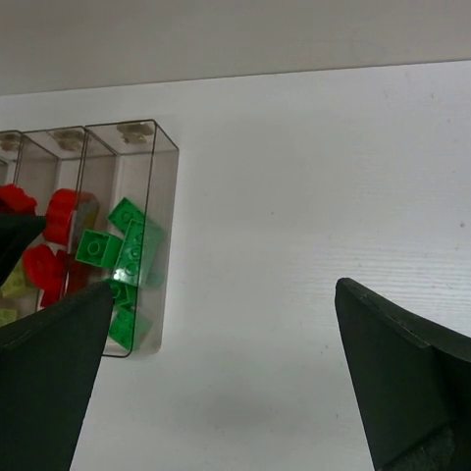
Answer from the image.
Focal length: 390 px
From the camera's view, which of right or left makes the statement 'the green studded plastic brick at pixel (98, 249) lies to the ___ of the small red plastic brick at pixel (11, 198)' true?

right

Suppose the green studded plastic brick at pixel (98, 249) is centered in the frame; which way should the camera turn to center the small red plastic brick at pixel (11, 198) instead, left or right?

left

